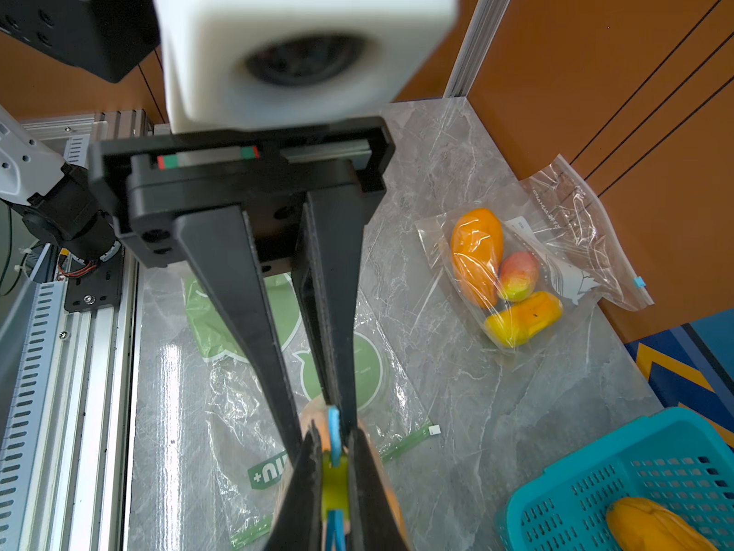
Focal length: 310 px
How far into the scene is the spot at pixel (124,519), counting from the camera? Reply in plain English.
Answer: The distance from the camera to the spot at pixel (124,519) is 32.4 centimeters.
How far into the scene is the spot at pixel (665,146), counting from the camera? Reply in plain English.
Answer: The distance from the camera to the spot at pixel (665,146) is 44.8 centimeters.
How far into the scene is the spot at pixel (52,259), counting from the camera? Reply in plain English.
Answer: The distance from the camera to the spot at pixel (52,259) is 42.3 centimeters.
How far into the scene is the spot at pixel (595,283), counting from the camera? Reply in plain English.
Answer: The distance from the camera to the spot at pixel (595,283) is 49.7 centimeters.
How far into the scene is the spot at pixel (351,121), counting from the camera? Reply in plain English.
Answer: The distance from the camera to the spot at pixel (351,121) is 11.1 centimeters.
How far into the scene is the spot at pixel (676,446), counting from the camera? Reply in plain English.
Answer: The distance from the camera to the spot at pixel (676,446) is 38.9 centimeters.
